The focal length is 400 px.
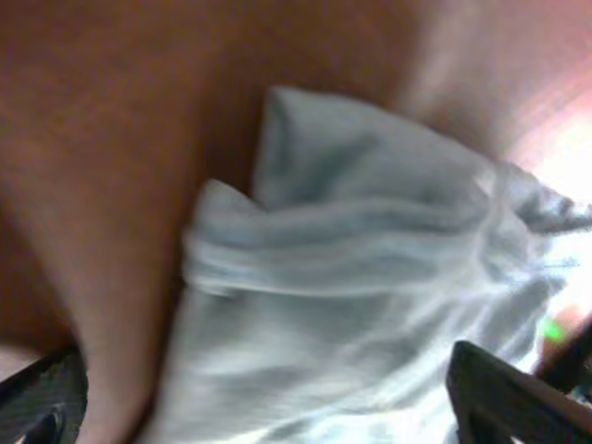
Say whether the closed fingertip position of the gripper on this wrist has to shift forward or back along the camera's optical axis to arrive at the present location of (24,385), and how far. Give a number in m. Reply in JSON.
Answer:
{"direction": "back", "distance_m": 0.025}

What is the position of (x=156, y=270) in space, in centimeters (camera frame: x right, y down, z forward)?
(-3.4, 1.2, 9.5)

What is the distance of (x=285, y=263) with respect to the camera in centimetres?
10.9

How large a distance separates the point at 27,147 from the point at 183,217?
0.035 meters

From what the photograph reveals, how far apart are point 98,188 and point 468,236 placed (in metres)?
0.112

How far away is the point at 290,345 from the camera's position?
0.395ft

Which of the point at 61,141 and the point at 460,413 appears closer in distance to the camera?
the point at 61,141

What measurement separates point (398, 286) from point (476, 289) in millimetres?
41

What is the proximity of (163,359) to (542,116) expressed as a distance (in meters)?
0.175

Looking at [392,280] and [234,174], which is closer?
[234,174]

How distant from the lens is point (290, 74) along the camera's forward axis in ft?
0.308

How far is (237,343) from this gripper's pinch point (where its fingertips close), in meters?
0.020

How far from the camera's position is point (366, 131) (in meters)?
0.108

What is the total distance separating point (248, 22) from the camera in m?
0.082

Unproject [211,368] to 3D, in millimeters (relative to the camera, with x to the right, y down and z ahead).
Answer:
(-24, 41, 112)

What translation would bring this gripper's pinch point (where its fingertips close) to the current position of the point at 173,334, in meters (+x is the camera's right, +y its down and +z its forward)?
(-0.026, -0.003, 0.013)

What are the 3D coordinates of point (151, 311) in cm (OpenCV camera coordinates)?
(-3.7, 2.3, 10.0)

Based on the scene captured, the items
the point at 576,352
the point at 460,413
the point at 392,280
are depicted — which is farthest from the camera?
the point at 576,352

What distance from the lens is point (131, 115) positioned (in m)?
0.076

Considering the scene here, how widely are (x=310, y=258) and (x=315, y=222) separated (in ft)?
0.033

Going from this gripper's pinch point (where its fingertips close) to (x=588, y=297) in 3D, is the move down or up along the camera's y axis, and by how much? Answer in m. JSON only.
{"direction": "down", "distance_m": 0.037}

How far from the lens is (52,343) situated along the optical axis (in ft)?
0.287

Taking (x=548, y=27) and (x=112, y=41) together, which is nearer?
(x=112, y=41)

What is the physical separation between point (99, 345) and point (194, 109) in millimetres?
62

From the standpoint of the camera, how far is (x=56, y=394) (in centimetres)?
7.9

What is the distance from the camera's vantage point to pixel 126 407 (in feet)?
0.358

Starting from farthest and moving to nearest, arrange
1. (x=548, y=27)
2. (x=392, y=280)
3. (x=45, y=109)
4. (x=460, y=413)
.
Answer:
(x=548, y=27), (x=392, y=280), (x=460, y=413), (x=45, y=109)
